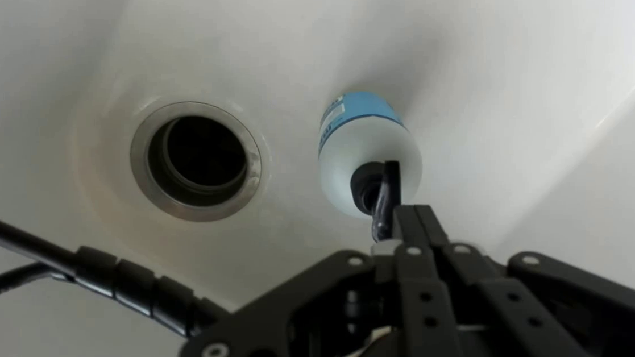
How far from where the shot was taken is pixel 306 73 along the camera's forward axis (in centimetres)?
34.5

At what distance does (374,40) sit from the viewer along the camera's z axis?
33.5 centimetres

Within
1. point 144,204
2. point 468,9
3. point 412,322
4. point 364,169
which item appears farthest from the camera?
point 144,204

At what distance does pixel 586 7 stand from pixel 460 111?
12.3 centimetres

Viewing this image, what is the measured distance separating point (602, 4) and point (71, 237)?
1.625 feet

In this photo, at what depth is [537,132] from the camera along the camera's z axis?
1.192 ft

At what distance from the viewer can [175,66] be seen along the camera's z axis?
1.123 ft

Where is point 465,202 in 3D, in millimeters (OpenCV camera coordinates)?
(140, 22, 389)

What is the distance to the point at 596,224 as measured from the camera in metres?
0.38

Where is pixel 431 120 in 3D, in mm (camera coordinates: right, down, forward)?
(100, -50, 360)

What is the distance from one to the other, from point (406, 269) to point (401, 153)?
139 millimetres

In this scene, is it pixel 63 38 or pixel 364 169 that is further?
pixel 63 38

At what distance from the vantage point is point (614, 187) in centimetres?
36.9

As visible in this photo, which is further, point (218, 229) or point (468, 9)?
point (218, 229)

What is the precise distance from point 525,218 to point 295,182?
0.22 m

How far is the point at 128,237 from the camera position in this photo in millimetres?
398

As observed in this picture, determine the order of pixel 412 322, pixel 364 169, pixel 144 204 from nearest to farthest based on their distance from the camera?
pixel 412 322 → pixel 364 169 → pixel 144 204

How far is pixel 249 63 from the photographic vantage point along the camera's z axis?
0.34 m

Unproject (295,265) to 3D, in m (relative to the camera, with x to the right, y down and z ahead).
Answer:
(-0.022, 0.088, 0.418)

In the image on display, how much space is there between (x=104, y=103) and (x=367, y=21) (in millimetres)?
224

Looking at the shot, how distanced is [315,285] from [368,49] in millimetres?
269

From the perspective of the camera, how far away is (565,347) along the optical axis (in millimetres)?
76

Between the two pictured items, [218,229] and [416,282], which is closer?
[416,282]
